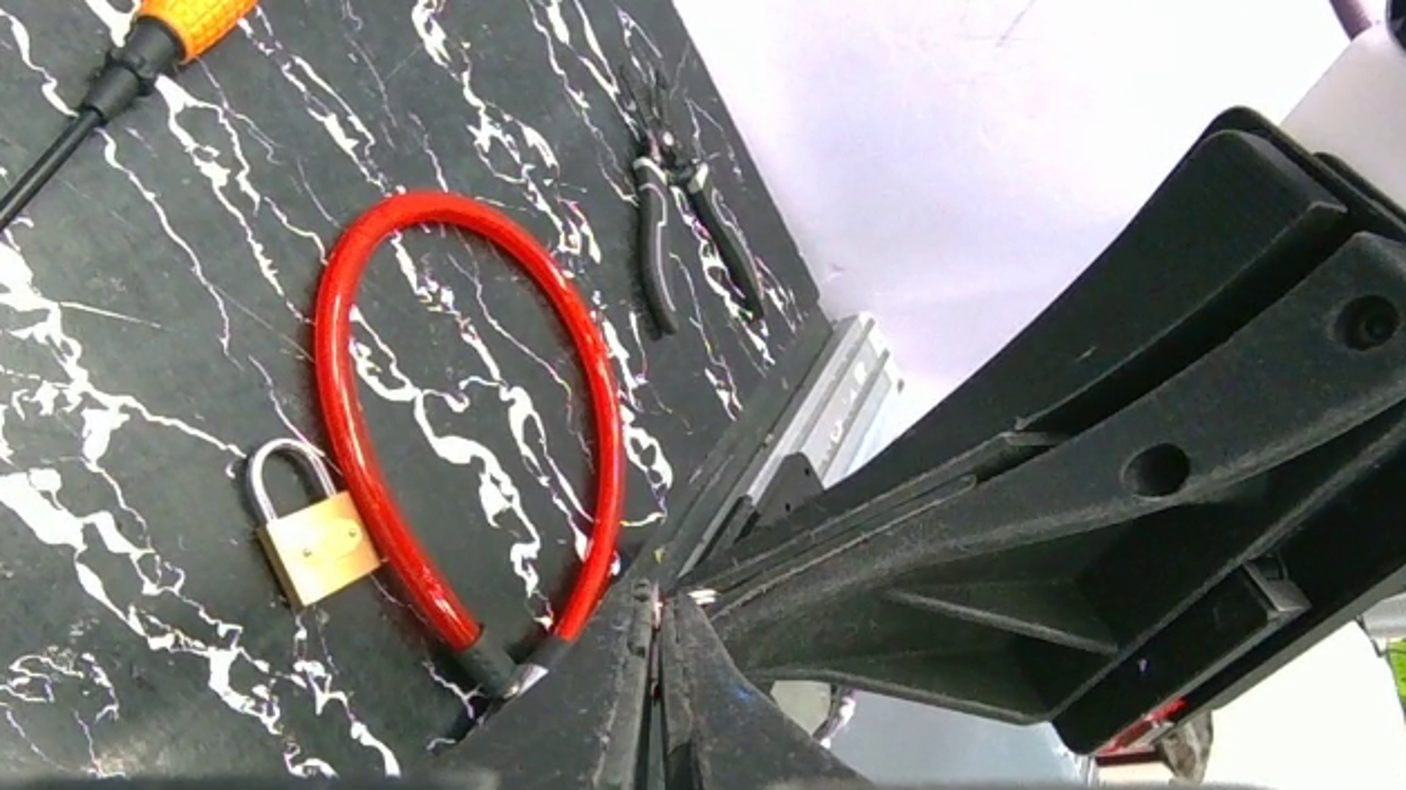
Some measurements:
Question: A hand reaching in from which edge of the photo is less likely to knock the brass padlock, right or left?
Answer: Right

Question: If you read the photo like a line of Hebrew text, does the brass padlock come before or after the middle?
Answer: After

